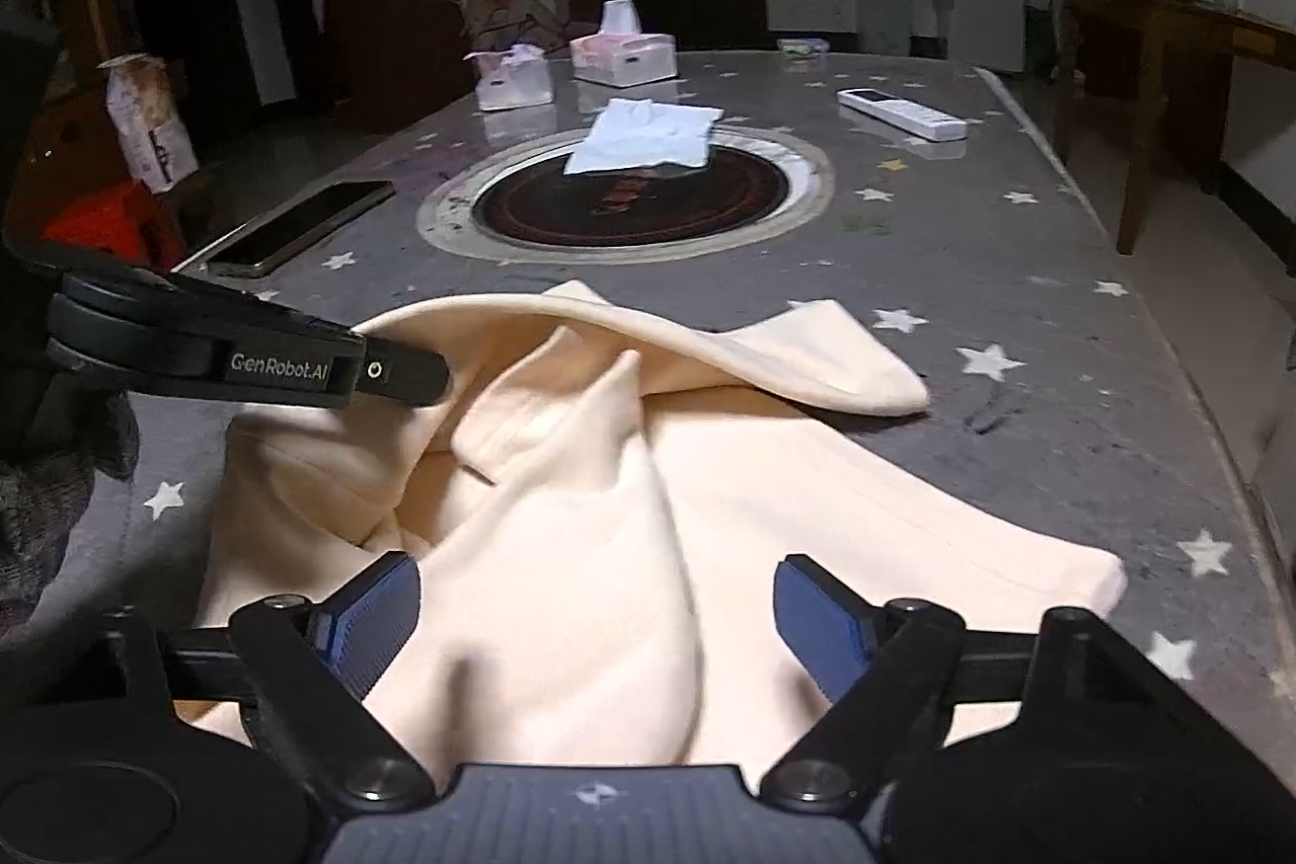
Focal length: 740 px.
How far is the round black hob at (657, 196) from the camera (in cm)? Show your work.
Physical span ≈ 23.7 cm
Edges: (473, 206), (789, 190)
Span in pixels = √((789 - 473)² + (206 - 190)²) = 316 px
Depth = focal length × physical span / span in pixels = 740 × 23.7 / 316 = 55.5 cm
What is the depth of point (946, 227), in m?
0.431
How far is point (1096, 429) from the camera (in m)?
0.261
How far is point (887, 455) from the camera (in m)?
0.269
